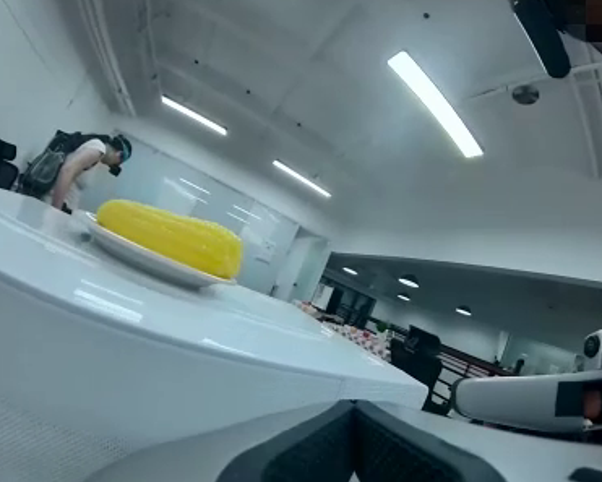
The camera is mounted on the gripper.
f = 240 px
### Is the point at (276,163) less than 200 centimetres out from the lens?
nope

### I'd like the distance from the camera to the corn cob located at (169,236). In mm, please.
approximately 194 millimetres

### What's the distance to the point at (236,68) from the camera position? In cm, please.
approximately 386.5 centimetres

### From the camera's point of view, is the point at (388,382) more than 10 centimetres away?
yep

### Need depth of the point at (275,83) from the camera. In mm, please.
approximately 3855 millimetres

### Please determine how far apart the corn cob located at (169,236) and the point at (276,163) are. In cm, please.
approximately 457.6 centimetres

